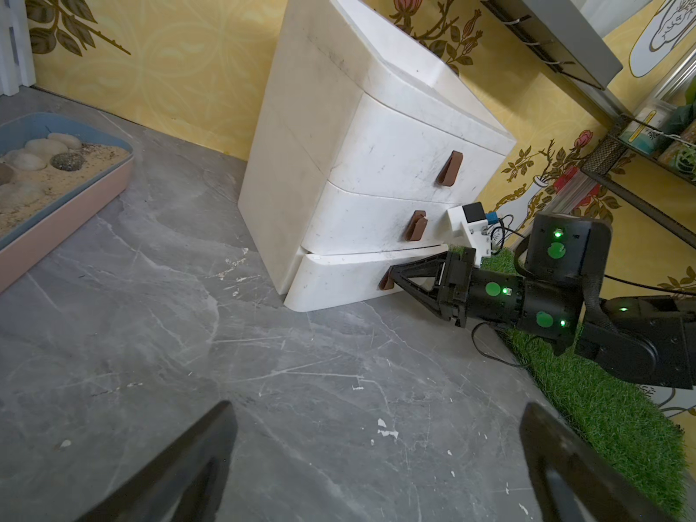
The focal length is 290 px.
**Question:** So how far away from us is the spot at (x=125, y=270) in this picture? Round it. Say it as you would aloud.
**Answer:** Thirty centimetres

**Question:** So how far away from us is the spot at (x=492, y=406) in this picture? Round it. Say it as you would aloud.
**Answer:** Thirty-seven centimetres

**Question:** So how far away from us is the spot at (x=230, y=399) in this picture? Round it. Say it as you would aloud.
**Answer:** Twenty-six centimetres

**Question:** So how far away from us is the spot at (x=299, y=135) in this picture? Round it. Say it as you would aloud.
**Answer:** Thirty centimetres

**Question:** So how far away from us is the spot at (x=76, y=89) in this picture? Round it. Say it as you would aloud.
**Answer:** Forty-six centimetres

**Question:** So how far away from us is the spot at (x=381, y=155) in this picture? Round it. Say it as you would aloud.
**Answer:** Twenty-six centimetres

